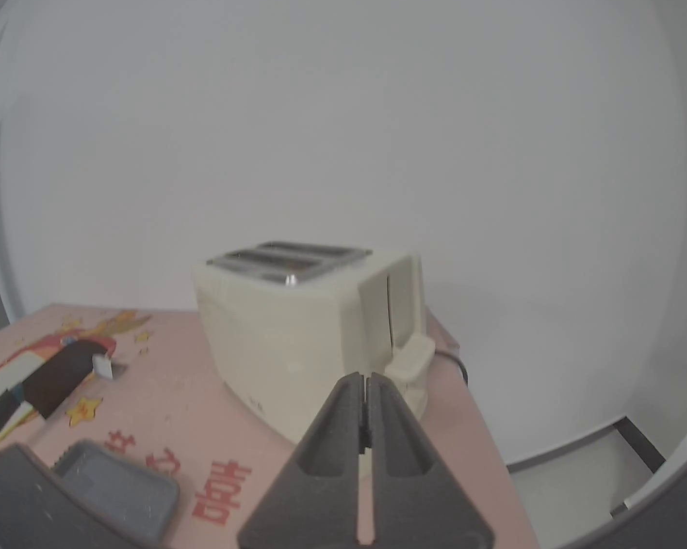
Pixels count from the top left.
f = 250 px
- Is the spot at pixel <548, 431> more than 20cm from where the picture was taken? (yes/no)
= Yes.
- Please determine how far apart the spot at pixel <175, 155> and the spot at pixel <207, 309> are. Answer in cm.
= 34.4
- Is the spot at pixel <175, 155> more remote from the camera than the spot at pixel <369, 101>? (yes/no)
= Yes.
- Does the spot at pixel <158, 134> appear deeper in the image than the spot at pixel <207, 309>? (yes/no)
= Yes.
